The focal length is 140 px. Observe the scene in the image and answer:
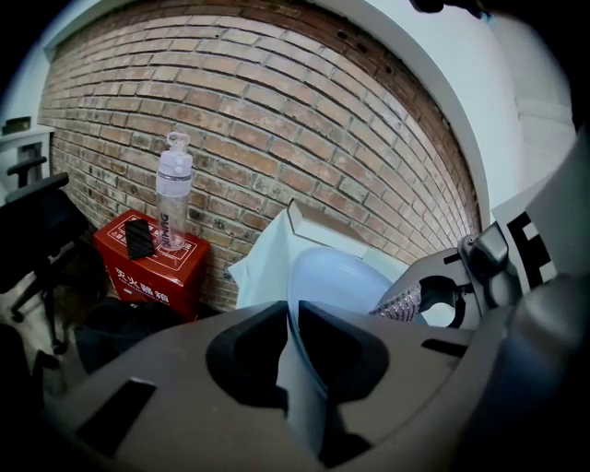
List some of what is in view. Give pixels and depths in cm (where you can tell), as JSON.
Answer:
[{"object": "brick wall", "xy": [276, 111], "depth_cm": 30.4}, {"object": "clear water bottle", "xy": [171, 194]}, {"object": "red box", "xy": [148, 262]}]

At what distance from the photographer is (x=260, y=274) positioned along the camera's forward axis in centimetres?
33.6

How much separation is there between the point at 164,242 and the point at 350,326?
1.502 ft

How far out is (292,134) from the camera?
1.110 ft

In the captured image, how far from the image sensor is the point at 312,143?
14.01 inches

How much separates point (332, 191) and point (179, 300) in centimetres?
57.4

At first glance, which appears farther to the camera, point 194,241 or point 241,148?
point 194,241

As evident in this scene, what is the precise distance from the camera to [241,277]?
14.89 inches

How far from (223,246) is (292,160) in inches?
14.62

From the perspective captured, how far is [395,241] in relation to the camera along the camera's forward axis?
1.882 feet

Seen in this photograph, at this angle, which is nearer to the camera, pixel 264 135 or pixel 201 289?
pixel 264 135

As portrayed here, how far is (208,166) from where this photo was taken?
1.131 ft

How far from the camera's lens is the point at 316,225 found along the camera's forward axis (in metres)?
0.287

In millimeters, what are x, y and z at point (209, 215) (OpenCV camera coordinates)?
(-274, -59, 411)

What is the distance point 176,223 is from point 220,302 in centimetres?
48.7

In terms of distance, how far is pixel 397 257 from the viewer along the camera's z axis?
630 millimetres

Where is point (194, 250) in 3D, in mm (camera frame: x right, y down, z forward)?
(-312, 54, 384)

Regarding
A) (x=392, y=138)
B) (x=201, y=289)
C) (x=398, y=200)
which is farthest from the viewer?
(x=201, y=289)
